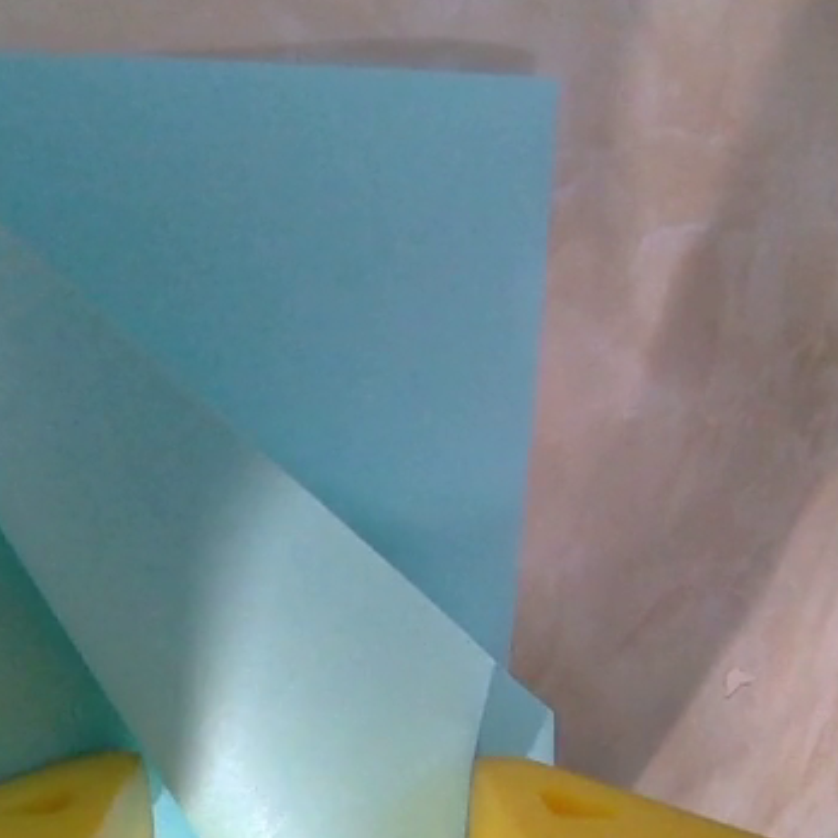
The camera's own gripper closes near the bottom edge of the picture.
The gripper's vertical error to the paper at (302, 699), expressed in its own frame, is 0.017 metres up.
The range from the camera to the paper at (302, 699) is 0.082 metres.
